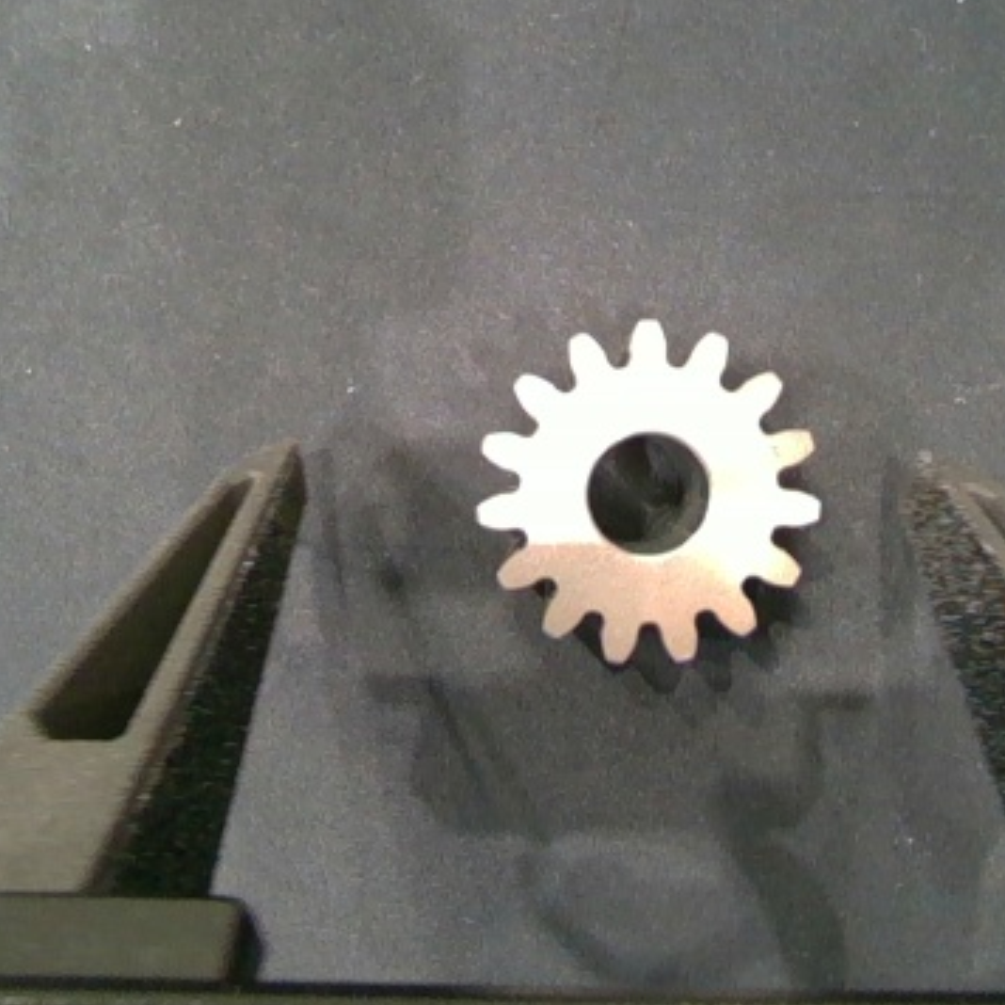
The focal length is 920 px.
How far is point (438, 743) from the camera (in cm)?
14.1
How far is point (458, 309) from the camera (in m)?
0.136
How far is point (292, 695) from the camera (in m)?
0.141
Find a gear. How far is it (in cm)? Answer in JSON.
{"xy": [670, 577], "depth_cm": 11.5}
